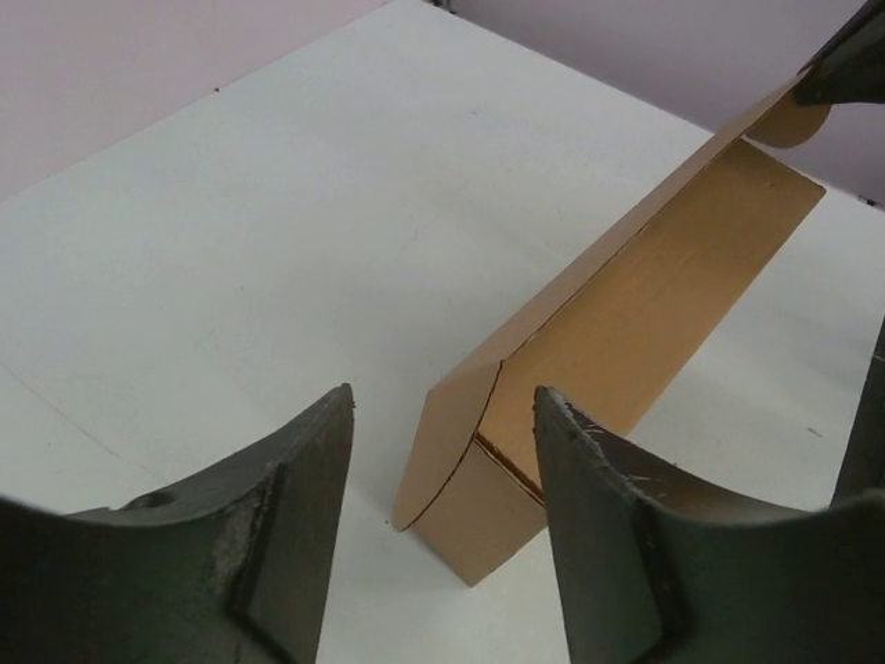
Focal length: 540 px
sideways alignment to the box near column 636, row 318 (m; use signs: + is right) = 0.085
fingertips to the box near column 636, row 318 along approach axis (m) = 0.074
